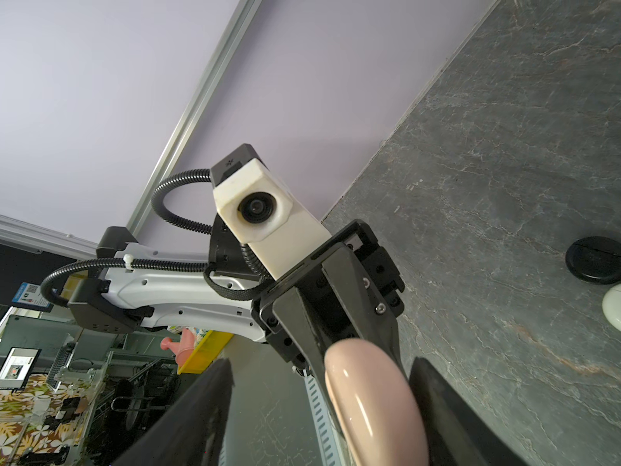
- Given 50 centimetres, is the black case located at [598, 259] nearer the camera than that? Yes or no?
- yes
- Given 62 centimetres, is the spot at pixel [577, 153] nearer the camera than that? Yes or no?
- yes
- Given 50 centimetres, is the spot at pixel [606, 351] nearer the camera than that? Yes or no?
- yes
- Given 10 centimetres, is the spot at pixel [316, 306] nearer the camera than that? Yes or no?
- no
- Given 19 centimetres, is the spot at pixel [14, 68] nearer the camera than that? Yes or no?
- no
